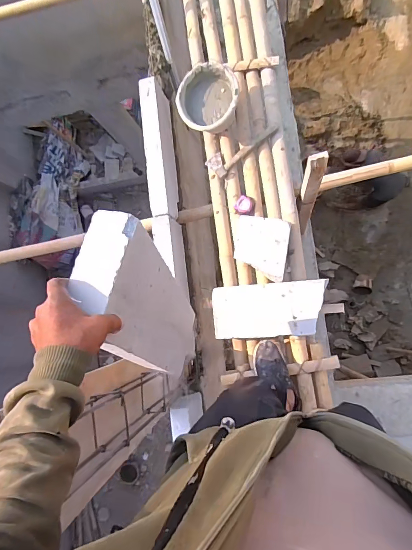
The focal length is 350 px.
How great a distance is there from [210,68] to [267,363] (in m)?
1.181

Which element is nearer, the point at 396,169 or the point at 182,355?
the point at 182,355

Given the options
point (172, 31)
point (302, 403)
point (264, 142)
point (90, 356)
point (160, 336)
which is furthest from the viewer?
point (172, 31)

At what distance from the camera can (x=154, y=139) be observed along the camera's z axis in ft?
4.814

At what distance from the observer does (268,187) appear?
1.458 metres

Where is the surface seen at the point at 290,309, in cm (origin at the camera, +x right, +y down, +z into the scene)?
(31.8, 13.1, 131.0)

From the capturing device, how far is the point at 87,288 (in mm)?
515

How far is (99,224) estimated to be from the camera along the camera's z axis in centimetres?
55.4

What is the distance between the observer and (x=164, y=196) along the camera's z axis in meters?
1.432

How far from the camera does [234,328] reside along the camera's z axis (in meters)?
1.382

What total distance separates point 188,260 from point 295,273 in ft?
1.633

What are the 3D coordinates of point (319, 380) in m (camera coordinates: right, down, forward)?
(0.426, 0.395, 1.306)

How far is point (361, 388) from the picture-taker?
197.7 centimetres

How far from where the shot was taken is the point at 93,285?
51.4 centimetres

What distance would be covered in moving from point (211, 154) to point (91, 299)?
119.1cm

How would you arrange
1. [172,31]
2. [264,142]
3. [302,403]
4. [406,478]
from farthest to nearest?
[172,31] → [264,142] → [302,403] → [406,478]

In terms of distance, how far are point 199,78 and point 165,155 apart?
0.343 m

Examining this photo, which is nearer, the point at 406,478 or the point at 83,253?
the point at 406,478

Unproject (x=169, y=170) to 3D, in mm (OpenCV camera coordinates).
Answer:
(-157, -454, 1507)

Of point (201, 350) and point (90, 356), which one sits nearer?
point (90, 356)

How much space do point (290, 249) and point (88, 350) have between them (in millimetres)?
1096

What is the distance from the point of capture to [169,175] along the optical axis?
4.892 feet

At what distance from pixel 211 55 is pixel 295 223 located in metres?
0.864
